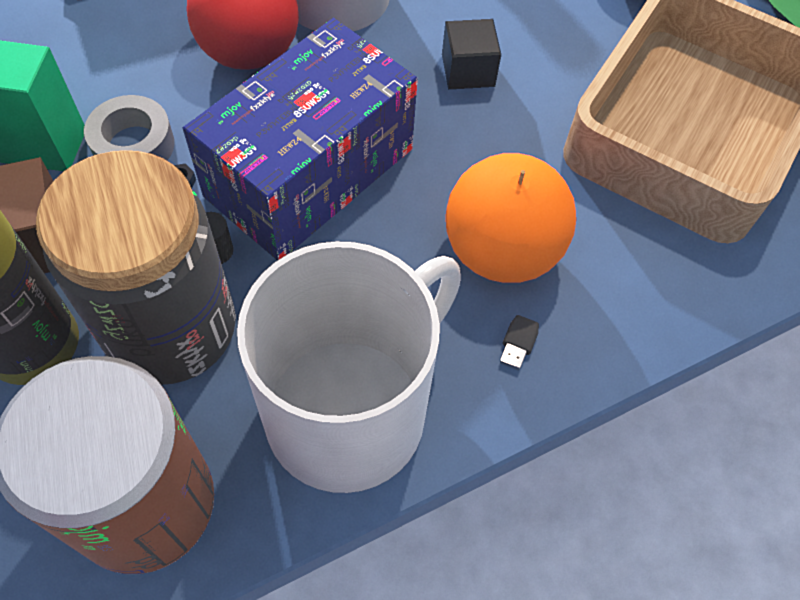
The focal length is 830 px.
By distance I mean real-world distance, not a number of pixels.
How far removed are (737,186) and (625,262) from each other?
100mm

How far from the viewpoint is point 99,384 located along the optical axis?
350mm

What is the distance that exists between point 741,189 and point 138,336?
0.389 m

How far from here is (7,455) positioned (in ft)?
1.095

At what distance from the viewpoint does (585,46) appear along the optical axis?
60.4 centimetres

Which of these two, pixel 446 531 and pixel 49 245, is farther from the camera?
pixel 446 531

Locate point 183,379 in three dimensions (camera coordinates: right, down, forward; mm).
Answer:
(-121, 44, 461)

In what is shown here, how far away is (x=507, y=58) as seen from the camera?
23.45 inches

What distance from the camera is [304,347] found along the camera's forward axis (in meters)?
0.467

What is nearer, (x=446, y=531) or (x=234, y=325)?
(x=234, y=325)

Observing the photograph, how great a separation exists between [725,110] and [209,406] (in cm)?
40.0

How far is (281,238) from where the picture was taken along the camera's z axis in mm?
490

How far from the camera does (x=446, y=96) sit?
577 millimetres

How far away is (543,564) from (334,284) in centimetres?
73.8

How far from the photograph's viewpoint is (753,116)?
574 millimetres

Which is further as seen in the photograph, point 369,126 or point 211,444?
point 369,126

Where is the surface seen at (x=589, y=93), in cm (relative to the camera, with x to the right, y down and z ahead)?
(12.0, -13.1, 52.4)

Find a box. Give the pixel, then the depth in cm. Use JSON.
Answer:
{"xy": [303, 136], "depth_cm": 46.8}

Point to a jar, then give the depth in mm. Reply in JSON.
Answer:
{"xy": [138, 263], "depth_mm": 365}
